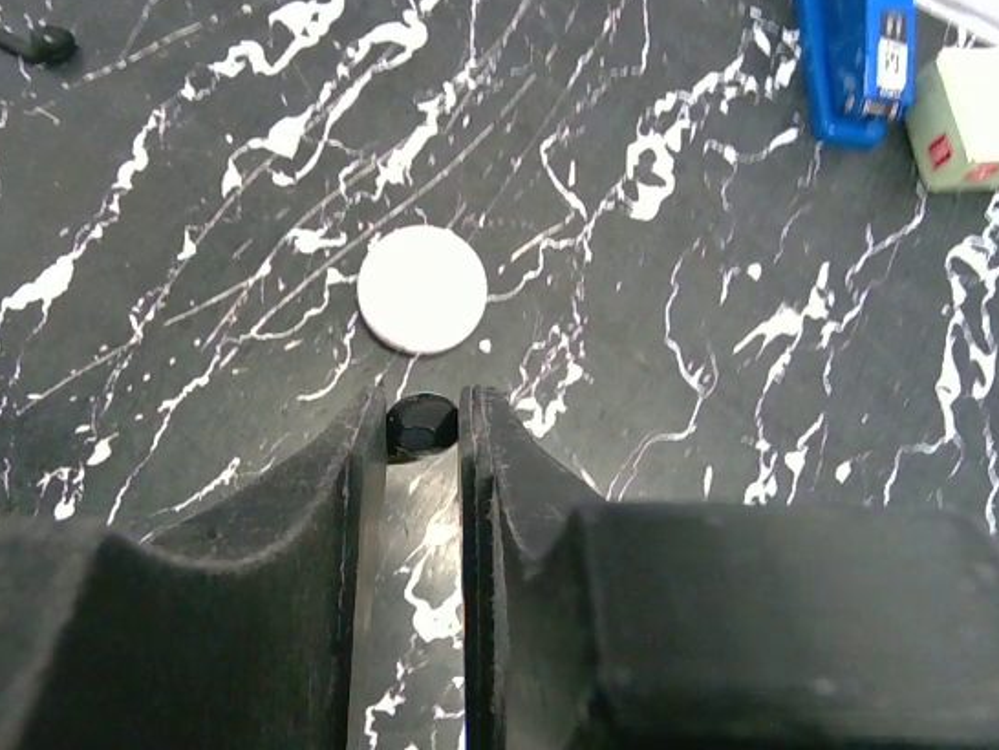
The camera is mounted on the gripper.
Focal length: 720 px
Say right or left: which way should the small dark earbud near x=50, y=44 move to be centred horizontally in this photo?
right

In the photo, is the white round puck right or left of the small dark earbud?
right

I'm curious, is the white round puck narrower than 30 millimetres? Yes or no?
no

